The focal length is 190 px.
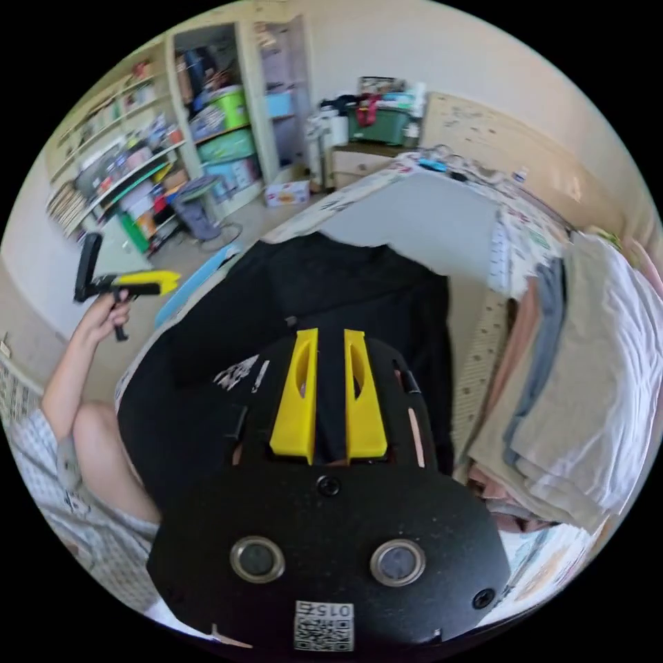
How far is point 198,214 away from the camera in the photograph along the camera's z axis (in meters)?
1.872

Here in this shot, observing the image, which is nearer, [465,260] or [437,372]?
[437,372]

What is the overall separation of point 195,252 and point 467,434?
3.152 meters

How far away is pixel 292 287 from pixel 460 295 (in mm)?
551

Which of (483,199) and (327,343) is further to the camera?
(483,199)

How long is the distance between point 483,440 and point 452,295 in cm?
44.5

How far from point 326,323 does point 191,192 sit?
2329mm

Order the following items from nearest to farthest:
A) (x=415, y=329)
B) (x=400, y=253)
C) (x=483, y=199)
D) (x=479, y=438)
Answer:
(x=479, y=438) → (x=415, y=329) → (x=400, y=253) → (x=483, y=199)

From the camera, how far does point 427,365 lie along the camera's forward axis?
0.433m

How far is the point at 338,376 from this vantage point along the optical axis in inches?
17.47

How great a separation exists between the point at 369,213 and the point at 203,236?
7.817 ft

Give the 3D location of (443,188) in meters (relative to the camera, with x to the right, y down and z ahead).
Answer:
(0.812, -1.103, 1.065)

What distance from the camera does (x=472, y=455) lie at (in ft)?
1.071

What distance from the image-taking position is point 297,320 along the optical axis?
1.714ft

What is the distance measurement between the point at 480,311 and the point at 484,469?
1.546 ft

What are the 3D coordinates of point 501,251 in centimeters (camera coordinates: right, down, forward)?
(81.9, -42.0, 68.9)

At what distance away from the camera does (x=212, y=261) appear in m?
1.268

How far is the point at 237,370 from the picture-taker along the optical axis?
1.515ft

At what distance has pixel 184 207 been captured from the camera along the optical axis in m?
1.593

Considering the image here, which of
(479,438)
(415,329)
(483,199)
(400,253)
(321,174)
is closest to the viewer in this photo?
(479,438)

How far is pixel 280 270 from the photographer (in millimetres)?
635

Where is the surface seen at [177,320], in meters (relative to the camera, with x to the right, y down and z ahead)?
(-0.593, -0.067, 0.599)

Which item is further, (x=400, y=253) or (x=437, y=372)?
(x=400, y=253)
